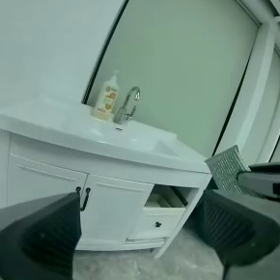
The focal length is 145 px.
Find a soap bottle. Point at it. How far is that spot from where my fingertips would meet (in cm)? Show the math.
Where the fingertips would meet: at (151, 186), depth ≈ 11.0 cm
Soap bottle: at (110, 98), depth ≈ 82.5 cm
Ahead = object depth − fingertip depth = 82.5 − 11.0 = 71.5 cm
Right of the fingertips ≈ -19.0 cm
Down from the fingertips ≈ -18.0 cm
Distance = √(ahead² + right² + down²) = √(71.5² + (-19.0)² + (-18.0)²) = 76.1 cm
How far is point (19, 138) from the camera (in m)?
0.380
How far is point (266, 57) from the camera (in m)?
1.312
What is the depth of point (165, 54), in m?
1.093
